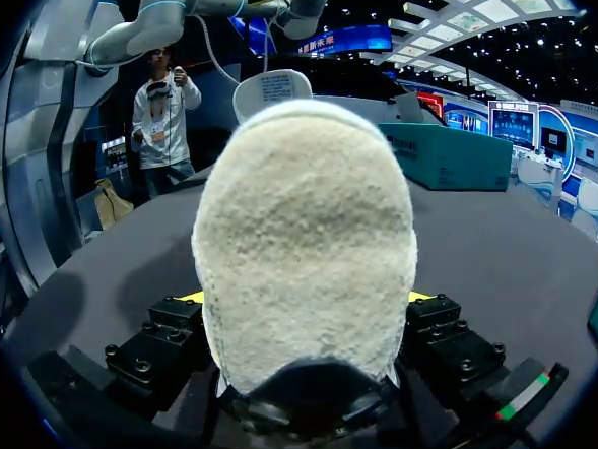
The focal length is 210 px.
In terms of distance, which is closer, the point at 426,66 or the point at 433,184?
the point at 433,184

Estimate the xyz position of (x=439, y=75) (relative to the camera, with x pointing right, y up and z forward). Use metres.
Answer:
(3.815, 3.979, 3.863)

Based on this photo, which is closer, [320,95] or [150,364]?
[150,364]

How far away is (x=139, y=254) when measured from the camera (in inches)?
8.17

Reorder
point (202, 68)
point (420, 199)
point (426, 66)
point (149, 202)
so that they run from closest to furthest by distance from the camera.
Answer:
point (420, 199) → point (149, 202) → point (202, 68) → point (426, 66)

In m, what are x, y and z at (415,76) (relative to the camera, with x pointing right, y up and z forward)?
(3.004, 3.755, 3.962)

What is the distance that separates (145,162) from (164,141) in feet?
0.721

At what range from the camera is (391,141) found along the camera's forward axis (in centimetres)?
57.3

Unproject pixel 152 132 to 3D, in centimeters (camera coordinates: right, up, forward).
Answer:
(-107.1, 64.2, 119.3)

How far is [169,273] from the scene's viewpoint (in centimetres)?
18.1

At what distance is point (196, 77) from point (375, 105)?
241.6 cm

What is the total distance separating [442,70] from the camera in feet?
12.436

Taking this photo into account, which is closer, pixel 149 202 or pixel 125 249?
pixel 125 249

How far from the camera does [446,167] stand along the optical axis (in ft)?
1.203

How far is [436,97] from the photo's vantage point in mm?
3910

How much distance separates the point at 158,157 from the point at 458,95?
651.5 cm

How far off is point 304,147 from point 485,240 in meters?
0.286

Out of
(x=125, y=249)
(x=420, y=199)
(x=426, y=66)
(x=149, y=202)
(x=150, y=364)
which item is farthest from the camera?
(x=426, y=66)

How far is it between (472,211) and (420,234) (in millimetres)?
160

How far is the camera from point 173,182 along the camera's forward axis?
4.398 ft

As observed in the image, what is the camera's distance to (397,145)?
1.749 feet

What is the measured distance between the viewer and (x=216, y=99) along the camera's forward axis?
224.2 cm

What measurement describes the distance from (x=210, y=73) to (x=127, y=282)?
3006mm
